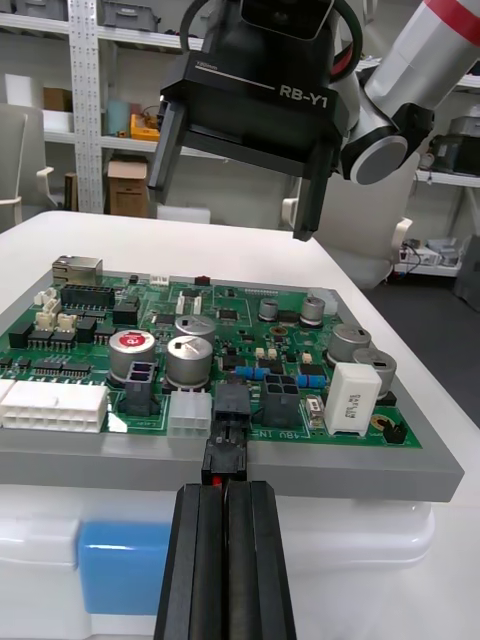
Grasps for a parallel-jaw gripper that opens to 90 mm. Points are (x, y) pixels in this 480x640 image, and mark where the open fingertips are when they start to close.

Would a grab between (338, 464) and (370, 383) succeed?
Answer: Yes

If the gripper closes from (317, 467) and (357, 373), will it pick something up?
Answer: Yes

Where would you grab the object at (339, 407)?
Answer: [[303, 396], [389, 422]]

